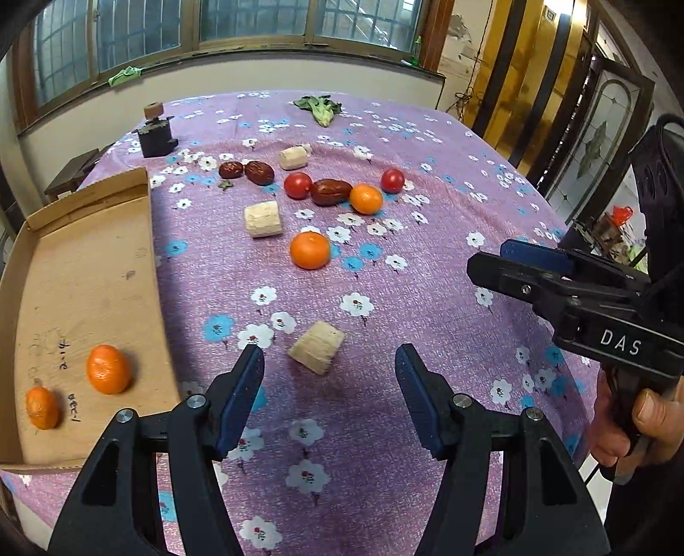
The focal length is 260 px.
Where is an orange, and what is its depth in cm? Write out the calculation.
Position in the image: (310, 248)
Edges: (289, 250), (330, 250)
Size in pixels = 330 - 289 = 41 px
Actual size ~ 3.3 cm
Distance = focal length * actual size / size in pixels = 260 * 3.3 / 41 = 20.9 cm
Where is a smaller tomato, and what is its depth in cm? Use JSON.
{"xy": [298, 184], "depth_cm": 26.8}
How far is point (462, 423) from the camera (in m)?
0.06
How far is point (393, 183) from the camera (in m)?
0.30
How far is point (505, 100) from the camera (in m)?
0.97
